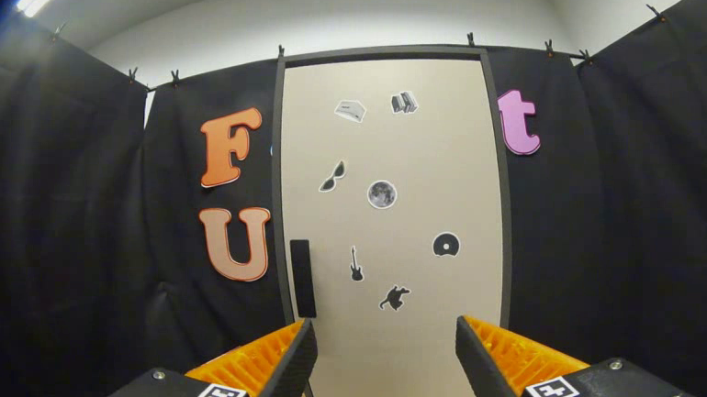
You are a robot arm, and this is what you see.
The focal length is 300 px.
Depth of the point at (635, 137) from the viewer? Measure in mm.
691

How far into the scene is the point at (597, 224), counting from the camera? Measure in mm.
877

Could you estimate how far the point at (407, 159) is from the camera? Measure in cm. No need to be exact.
46

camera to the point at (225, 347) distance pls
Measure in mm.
1023

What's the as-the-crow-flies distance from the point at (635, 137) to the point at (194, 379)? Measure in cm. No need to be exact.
126

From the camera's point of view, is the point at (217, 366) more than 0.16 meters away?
no

